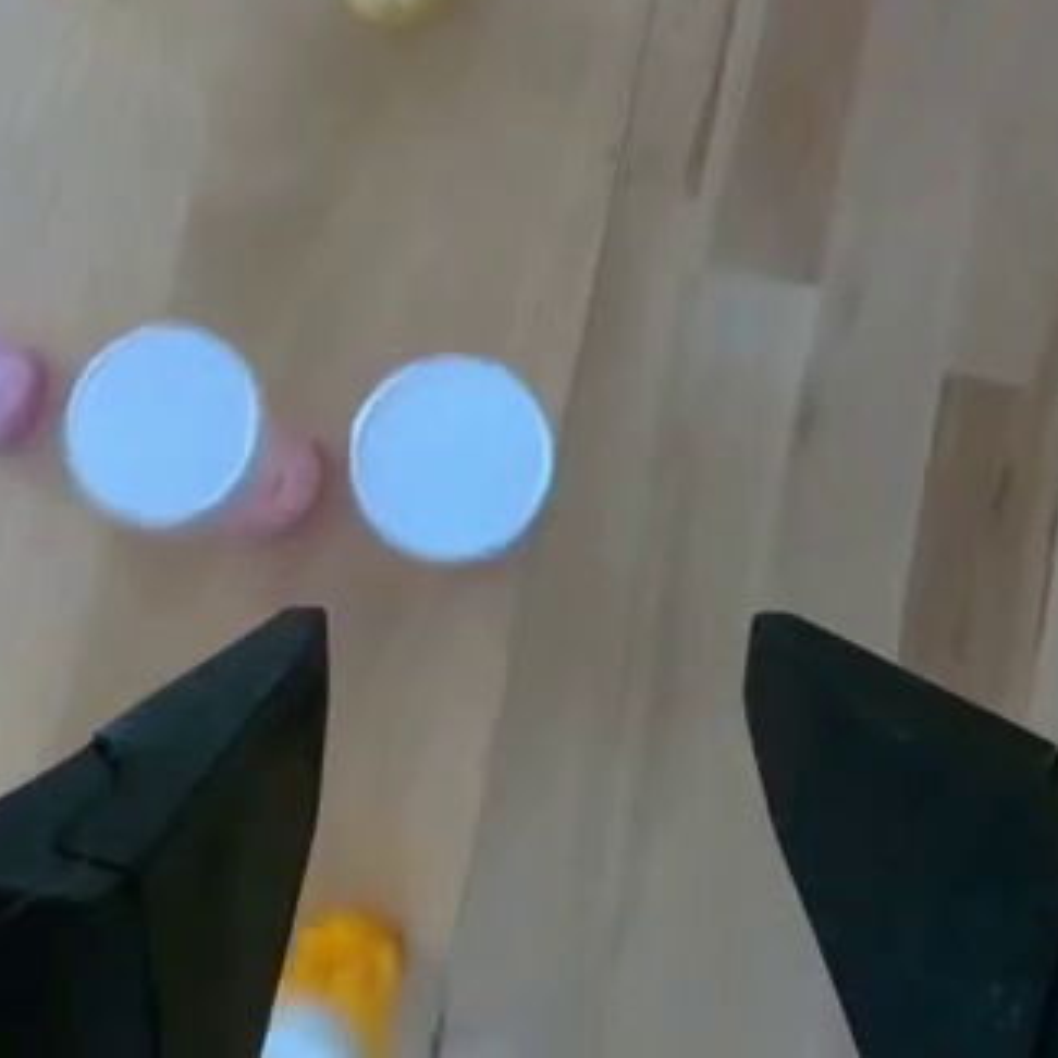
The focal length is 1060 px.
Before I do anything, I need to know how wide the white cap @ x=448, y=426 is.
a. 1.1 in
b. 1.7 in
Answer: a.
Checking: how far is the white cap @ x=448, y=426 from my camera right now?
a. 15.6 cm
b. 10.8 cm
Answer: a.
